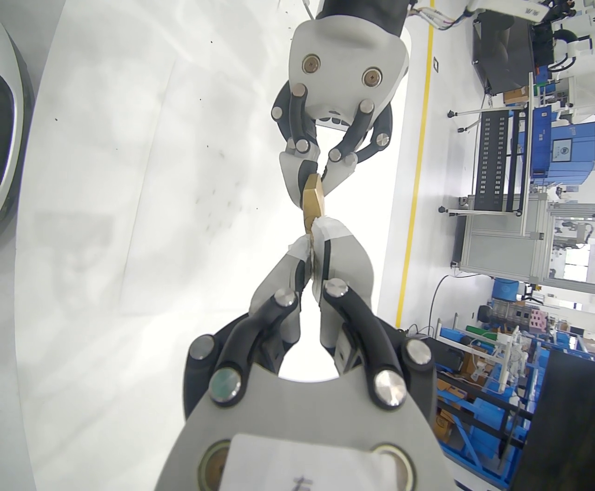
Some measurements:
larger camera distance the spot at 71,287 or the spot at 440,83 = spot at 440,83
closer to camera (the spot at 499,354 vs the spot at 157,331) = spot at 157,331
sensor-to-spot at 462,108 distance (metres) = 2.77
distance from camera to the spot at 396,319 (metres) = 2.06
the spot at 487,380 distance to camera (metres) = 2.30
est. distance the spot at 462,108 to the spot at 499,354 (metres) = 3.13
